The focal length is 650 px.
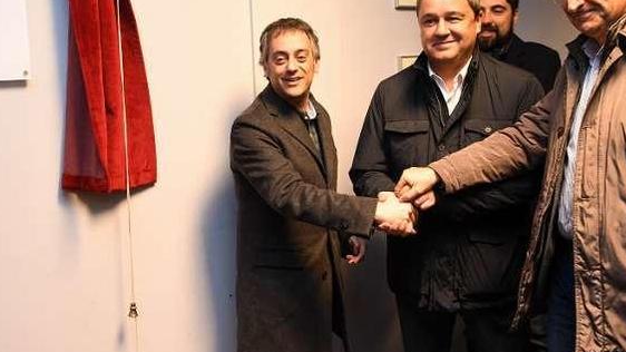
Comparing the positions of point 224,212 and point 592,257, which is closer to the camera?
point 592,257

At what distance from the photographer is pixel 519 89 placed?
1.85 metres

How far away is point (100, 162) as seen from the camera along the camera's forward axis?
5.71ft

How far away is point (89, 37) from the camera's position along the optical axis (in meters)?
1.70

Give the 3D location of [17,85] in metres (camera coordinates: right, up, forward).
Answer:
(-0.80, 0.25, 1.70)

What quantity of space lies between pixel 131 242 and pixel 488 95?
110 cm

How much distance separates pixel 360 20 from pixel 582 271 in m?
1.30

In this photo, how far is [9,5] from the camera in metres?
1.67

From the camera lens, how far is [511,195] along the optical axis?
1.76 meters

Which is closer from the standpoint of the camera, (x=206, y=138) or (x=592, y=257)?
(x=592, y=257)

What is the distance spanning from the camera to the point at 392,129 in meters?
1.88

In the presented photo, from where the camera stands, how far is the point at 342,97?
238 cm

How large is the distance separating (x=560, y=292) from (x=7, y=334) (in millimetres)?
1433

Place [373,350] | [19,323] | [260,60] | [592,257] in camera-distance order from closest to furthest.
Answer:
[592,257] < [19,323] < [260,60] < [373,350]

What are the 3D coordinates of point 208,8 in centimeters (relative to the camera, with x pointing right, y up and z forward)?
(-33, 52, 203)

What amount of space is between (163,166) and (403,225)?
75 cm

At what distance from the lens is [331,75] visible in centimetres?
235

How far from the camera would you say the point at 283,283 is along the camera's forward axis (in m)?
1.83

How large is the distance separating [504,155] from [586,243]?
371 millimetres

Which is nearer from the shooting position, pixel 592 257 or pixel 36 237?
pixel 592 257

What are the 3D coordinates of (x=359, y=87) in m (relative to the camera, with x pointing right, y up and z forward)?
(0.17, 0.33, 2.44)

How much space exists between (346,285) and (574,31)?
6.17 ft

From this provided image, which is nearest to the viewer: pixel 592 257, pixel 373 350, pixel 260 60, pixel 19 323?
pixel 592 257
